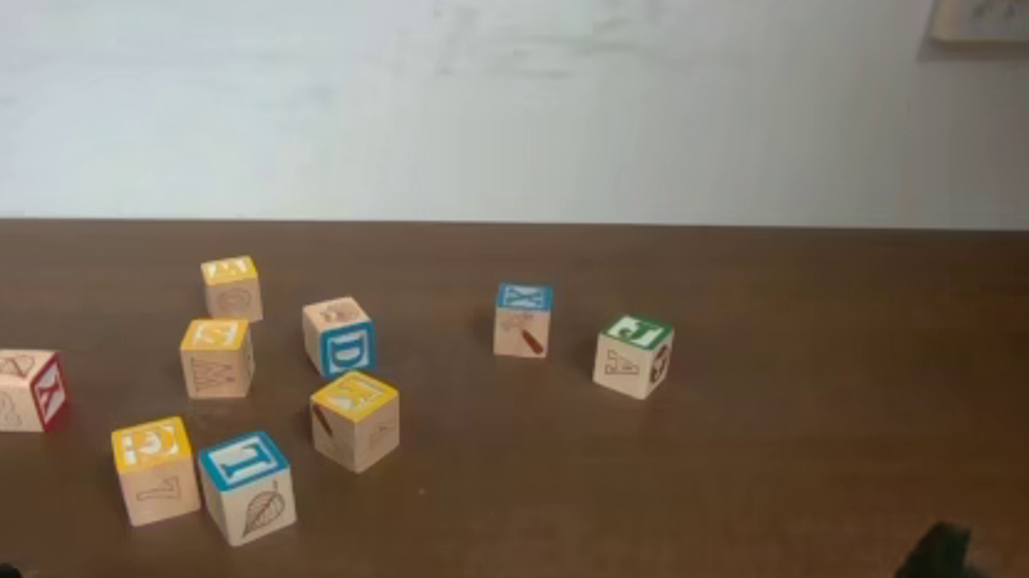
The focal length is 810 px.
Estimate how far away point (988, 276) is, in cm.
55.0
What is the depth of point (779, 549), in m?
0.330
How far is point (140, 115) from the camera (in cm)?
58.6
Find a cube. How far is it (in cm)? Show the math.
Position in the image: (353, 408)
Edges: (351, 469), (357, 373)
Apparent span = √((357 - 351)² + (469 - 373)²) = 96 px
Physical span ≈ 4.5 cm
Distance from the camera = focal length · physical span / apparent span = 810 · 4.5 / 96 = 38.0 cm
